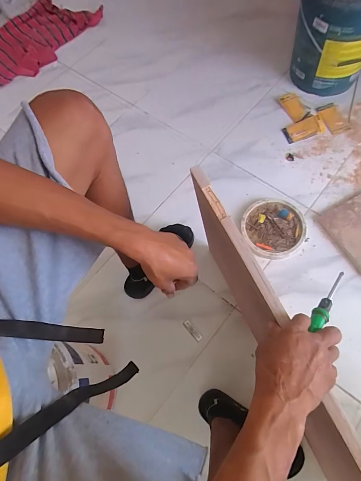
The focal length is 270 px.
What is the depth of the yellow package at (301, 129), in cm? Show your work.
Endpoints: (285, 137), (322, 121)
True size: about 13.9 cm
Size in pixels = sqrt((322 - 285)^2 + (137 - 121)^2) = 40 px
Distance from the camera = focal length * true size / size in pixels = 270 * 13.9 / 40 = 93.8 cm
